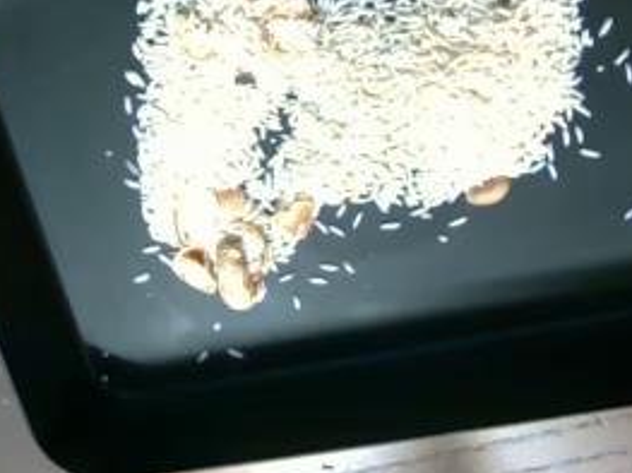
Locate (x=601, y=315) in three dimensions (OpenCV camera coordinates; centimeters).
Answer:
(10.5, 2.8, 29.8)

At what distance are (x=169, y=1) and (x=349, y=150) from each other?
0.266 feet

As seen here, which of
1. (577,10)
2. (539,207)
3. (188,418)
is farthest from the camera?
(188,418)

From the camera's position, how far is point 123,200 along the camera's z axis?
288 millimetres

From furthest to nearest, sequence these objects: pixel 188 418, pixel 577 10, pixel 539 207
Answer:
pixel 188 418 → pixel 539 207 → pixel 577 10

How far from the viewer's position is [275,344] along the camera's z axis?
1.017ft

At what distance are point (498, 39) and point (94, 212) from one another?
0.158 m

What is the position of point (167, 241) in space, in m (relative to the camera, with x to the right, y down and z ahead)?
(-0.056, 0.001, 0.293)

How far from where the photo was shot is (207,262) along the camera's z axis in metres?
0.294

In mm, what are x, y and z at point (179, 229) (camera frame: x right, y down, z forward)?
(-51, -3, 290)

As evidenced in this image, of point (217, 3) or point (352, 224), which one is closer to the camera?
point (217, 3)

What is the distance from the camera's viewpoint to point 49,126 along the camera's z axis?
278mm

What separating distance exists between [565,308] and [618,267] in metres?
0.024

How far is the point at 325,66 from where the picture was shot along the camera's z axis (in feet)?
0.863

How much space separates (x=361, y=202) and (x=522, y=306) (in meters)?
0.073

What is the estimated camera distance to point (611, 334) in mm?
296

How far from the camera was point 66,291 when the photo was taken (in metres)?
0.306

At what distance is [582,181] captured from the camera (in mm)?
277

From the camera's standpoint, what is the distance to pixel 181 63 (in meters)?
0.266

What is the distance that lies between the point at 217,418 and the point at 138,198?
0.091 m

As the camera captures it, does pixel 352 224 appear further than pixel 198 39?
Yes

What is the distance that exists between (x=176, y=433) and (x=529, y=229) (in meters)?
0.154

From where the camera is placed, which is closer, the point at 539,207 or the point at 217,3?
the point at 217,3
